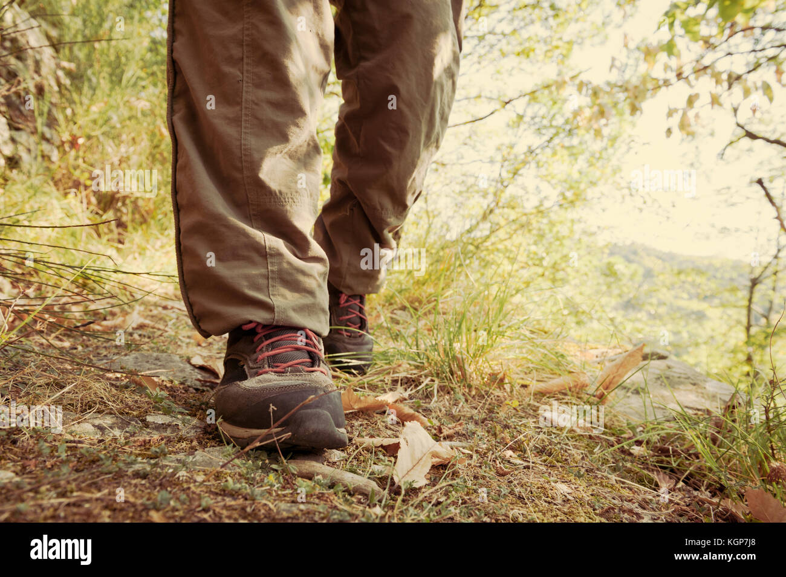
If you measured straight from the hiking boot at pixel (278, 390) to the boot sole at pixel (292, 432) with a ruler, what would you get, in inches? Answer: 1.6 inches
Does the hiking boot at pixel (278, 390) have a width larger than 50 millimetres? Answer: yes
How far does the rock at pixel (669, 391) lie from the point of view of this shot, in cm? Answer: 87.4 centimetres
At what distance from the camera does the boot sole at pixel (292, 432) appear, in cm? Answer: 44.4 centimetres
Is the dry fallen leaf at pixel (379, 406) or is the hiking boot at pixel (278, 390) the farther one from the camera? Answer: the dry fallen leaf
